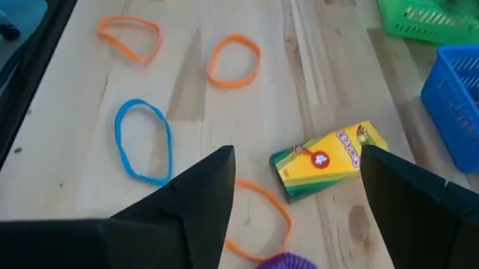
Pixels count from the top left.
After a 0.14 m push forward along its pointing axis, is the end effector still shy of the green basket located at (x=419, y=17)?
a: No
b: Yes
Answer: b
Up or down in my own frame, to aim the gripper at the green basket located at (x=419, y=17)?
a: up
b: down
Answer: a
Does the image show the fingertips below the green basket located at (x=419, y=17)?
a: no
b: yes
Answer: b
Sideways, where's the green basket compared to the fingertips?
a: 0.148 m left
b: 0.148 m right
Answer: b
